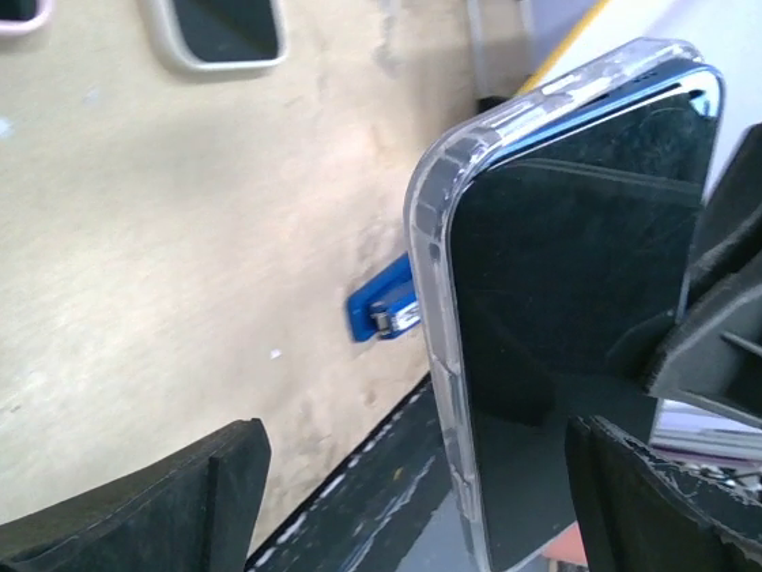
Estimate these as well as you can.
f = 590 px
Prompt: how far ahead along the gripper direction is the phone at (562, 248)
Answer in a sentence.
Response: In the gripper's forward direction, the gap from the tips to the phone at (562, 248) measures 14 millimeters.

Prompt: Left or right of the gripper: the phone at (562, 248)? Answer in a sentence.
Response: Aligning the TCP with the phone at (562, 248) requires a shift to the right.

